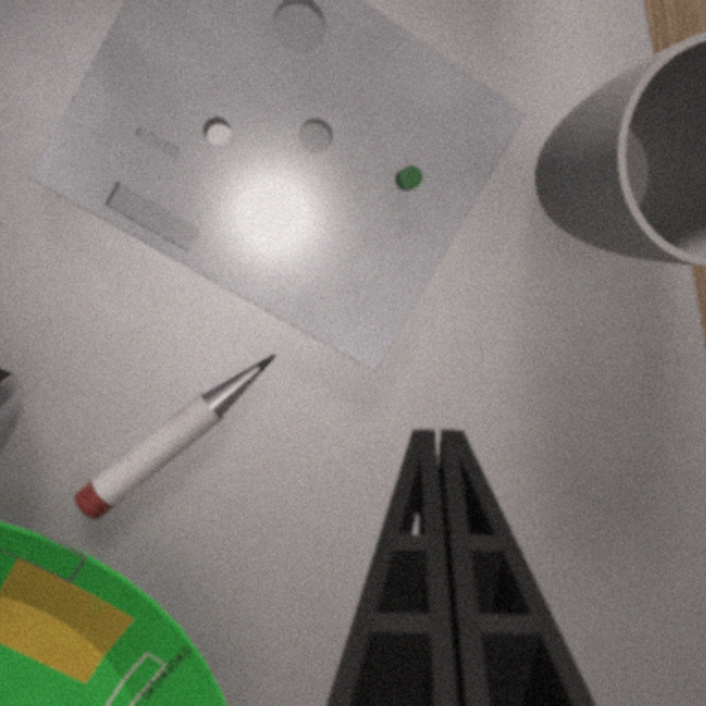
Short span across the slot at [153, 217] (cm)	1.0
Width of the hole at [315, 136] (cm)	1.4
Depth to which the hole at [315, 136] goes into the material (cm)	1.3
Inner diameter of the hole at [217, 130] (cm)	1.1
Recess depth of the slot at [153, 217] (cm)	0.7
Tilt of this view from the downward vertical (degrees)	11
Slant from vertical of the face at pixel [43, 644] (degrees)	90
